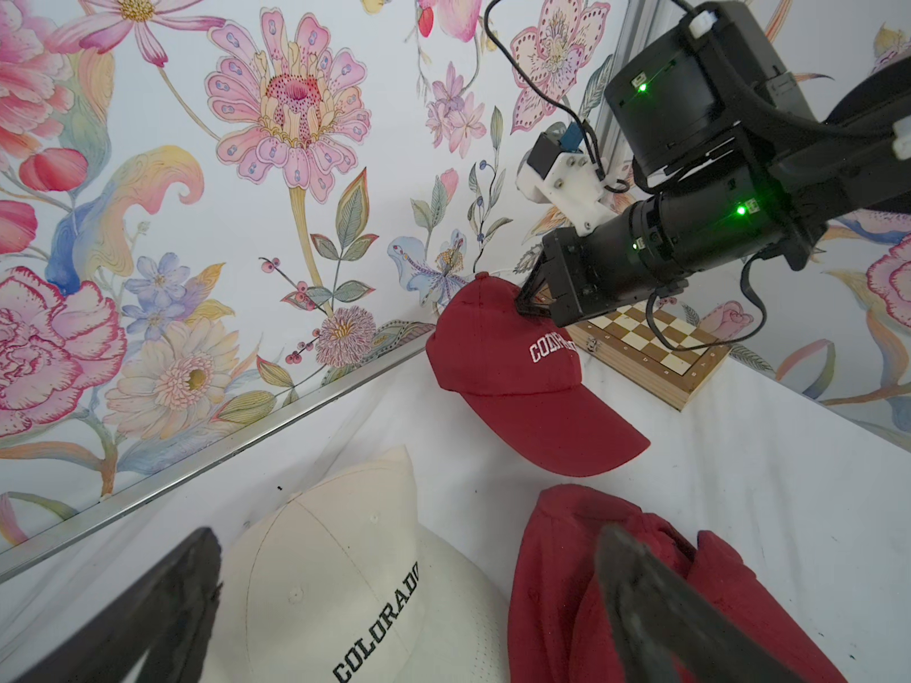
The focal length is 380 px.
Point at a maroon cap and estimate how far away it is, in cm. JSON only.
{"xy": [504, 359], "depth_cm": 35.7}
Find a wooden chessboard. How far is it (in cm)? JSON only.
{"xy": [618, 340], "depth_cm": 49.7}
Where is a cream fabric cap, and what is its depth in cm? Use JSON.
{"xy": [352, 599], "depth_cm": 23.9}
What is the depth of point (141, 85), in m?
0.277
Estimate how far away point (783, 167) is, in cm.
18.0
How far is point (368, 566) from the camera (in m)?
0.250
